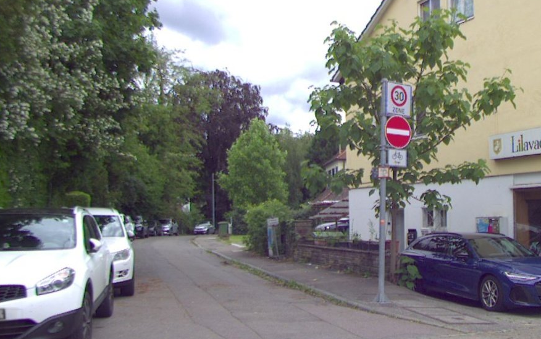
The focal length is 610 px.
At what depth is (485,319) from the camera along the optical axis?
9.29 metres

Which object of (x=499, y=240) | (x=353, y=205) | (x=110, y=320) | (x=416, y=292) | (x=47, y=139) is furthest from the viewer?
(x=353, y=205)

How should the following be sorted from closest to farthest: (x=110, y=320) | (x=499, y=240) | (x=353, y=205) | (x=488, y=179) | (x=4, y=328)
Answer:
(x=4, y=328)
(x=110, y=320)
(x=499, y=240)
(x=488, y=179)
(x=353, y=205)

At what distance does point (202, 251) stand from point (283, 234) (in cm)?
567

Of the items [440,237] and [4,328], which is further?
[440,237]

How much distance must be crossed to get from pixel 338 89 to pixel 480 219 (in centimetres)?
574

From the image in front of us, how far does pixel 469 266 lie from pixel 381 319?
3.45 metres

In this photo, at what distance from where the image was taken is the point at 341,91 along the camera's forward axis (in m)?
12.8

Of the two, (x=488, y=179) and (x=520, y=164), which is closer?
(x=520, y=164)

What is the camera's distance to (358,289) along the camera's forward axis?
12.2 meters

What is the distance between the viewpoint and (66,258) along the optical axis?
6740 millimetres

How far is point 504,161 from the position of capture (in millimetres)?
15264

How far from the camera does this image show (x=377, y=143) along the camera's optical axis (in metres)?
12.9

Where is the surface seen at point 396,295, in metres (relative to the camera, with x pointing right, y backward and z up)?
(2.47, -11.64, -2.35)

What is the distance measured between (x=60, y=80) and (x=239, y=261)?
8.70 metres

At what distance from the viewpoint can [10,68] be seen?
10.7 meters

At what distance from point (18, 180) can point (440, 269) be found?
8846 mm

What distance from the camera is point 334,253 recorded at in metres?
16.8

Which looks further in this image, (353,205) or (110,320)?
(353,205)

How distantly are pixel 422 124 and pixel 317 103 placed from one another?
2.55m

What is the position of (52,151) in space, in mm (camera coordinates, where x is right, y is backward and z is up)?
(-4891, -14639, 370)

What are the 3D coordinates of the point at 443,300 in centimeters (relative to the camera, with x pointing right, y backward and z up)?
(339, -1153, -244)

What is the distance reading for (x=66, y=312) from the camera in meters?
6.37
